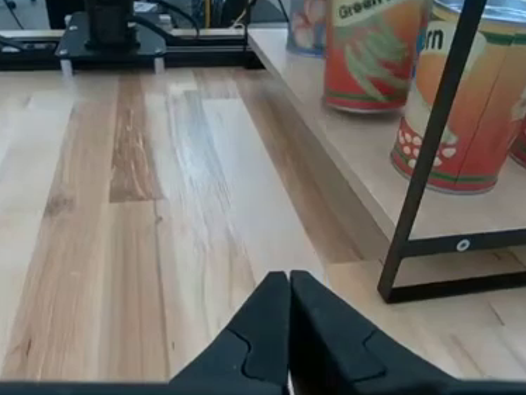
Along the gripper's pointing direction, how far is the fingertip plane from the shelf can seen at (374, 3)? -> Approx. 25 cm.
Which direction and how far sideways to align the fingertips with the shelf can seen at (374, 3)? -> Right: 8 cm.
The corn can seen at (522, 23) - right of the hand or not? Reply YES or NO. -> YES.
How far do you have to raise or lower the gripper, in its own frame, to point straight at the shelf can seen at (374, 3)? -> Up: 8 cm.
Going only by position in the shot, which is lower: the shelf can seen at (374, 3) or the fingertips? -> The fingertips.
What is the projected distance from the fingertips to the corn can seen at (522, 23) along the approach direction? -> Approx. 14 cm.
